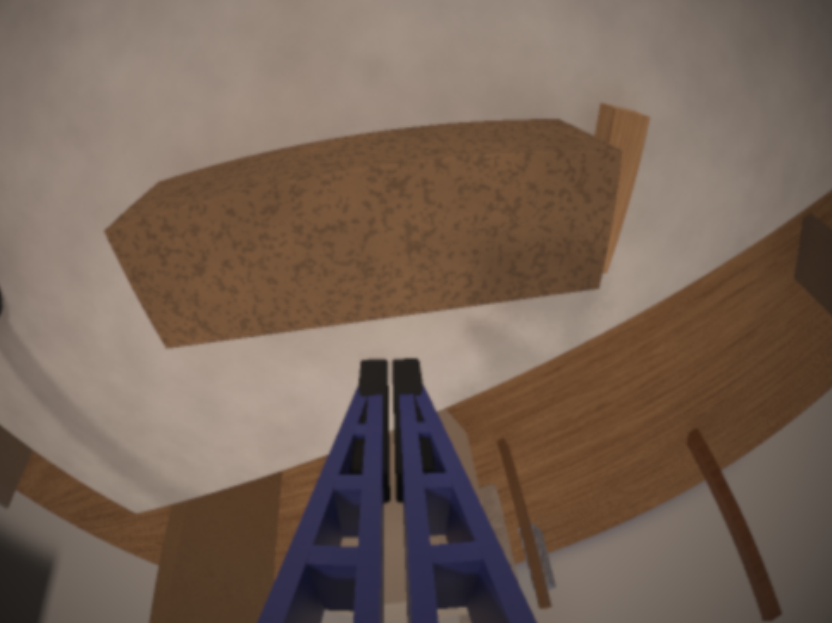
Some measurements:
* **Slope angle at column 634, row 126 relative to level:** 0 deg
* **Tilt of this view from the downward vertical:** 39 deg
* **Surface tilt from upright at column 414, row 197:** 90 deg
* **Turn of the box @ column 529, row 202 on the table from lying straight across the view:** 5 deg
